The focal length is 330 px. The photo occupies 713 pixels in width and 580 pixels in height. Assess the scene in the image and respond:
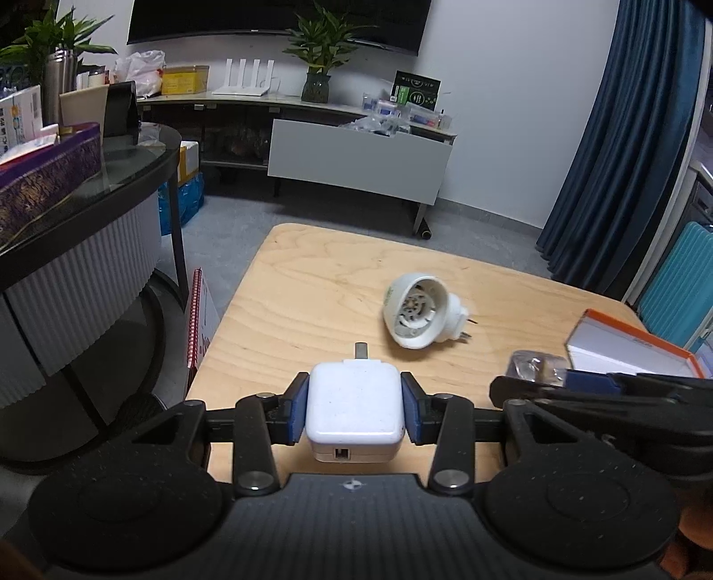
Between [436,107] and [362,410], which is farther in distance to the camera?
[436,107]

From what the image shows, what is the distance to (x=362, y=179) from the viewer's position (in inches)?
41.34

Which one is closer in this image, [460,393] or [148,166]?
[460,393]

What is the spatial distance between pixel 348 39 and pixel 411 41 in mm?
260

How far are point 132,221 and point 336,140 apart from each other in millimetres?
753

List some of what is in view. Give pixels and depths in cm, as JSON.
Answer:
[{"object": "matt white plastic charger", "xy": [355, 408], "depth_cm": 12.3}]

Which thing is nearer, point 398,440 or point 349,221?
point 398,440

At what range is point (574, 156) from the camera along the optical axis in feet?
4.241

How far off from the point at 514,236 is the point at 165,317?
1591mm

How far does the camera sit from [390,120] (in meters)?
0.996

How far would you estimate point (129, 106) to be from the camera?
0.411 metres

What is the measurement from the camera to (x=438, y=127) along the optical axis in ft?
3.588

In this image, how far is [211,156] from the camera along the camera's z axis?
1.101 meters

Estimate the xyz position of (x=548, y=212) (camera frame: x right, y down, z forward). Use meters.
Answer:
(1.029, -0.498, 1.522)

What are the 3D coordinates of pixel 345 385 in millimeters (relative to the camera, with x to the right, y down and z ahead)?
(-4, 32, 131)

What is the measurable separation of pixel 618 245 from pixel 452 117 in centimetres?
89.7

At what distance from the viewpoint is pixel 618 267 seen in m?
0.952

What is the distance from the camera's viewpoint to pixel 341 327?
0.259 meters
